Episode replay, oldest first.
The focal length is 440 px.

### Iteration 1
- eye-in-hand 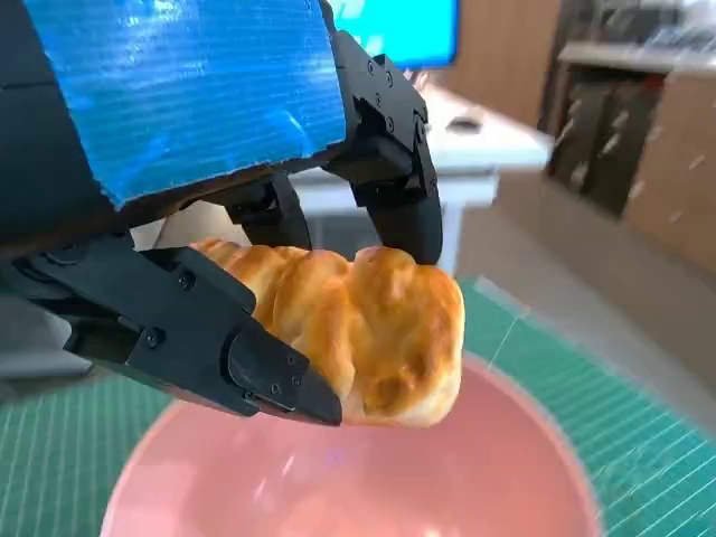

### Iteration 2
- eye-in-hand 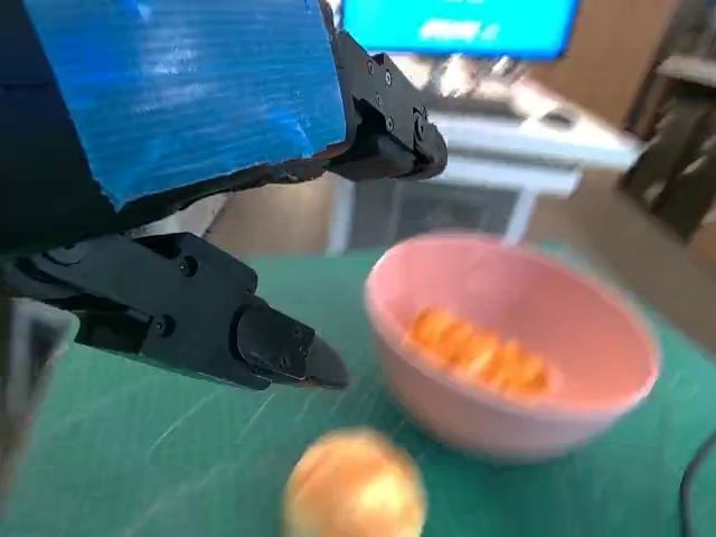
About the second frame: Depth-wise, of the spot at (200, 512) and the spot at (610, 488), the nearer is the spot at (200, 512).
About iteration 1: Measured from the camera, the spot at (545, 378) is 37.8 centimetres away.
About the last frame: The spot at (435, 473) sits 29.1 centimetres from the camera.
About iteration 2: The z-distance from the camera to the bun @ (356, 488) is 21.6 centimetres.
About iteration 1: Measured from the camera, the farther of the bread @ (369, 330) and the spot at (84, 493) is the spot at (84, 493).
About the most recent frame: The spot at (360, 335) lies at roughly 40.0 centimetres from the camera.
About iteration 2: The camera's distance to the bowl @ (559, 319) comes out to 35.2 centimetres.
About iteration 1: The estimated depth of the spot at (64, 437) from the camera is 31.5 centimetres.
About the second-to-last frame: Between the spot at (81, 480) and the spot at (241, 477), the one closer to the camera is the spot at (241, 477).
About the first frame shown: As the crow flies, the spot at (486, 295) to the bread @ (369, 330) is 40.4 centimetres.
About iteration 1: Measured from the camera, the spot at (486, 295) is 50.2 centimetres away.
